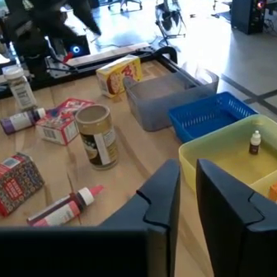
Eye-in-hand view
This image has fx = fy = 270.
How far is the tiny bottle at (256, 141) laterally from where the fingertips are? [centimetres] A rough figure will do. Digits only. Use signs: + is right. 15
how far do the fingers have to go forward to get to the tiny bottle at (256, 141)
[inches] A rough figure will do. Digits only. 14
